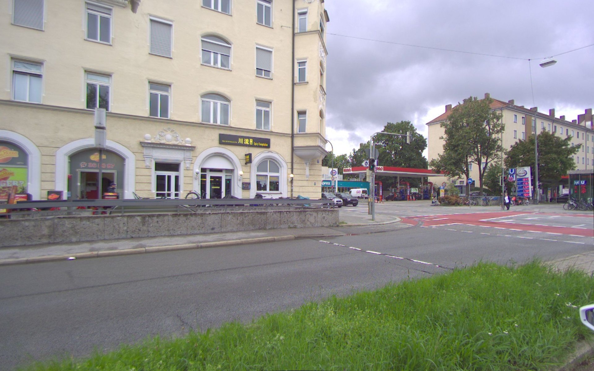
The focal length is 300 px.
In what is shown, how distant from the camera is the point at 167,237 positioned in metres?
9.30

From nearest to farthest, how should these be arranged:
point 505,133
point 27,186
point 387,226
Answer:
point 387,226 → point 27,186 → point 505,133

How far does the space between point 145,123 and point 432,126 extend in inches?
2510

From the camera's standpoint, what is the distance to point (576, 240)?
9.41 m

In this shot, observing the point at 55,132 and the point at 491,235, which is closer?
the point at 491,235

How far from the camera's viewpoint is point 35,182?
14611 mm

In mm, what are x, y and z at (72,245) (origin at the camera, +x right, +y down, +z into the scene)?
(-5965, 1468, 8005)

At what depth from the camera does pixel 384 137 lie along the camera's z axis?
75906mm

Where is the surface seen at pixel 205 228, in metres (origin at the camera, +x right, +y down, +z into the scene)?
(-3.24, 1.37, 10.51)

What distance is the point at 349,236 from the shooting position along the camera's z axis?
10.4 meters

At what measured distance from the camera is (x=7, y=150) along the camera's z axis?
562 inches

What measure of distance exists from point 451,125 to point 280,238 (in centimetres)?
3931

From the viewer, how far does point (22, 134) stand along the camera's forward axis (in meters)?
14.4

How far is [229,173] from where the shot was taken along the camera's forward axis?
2023cm

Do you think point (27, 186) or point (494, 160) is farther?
point (494, 160)

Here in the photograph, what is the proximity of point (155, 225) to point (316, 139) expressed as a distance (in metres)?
13.8

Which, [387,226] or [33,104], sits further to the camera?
[33,104]

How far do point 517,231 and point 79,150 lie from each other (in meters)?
20.6

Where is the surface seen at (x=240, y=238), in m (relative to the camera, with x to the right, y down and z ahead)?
(-1.84, 1.53, 9.50)

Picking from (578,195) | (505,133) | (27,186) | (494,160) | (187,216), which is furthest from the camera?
(505,133)

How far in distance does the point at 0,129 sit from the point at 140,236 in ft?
35.3

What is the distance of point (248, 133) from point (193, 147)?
369cm

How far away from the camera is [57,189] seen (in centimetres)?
1424
